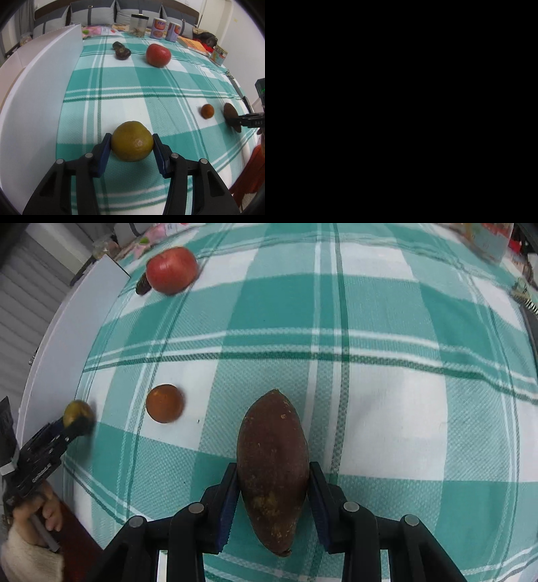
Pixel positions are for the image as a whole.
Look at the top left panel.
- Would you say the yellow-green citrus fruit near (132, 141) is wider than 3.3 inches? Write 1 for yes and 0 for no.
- 0
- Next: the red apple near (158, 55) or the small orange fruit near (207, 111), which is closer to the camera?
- Closer: the small orange fruit
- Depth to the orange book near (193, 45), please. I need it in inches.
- About 17.6 inches.
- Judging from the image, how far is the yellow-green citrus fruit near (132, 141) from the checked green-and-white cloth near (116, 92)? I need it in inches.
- Approximately 4.4 inches.
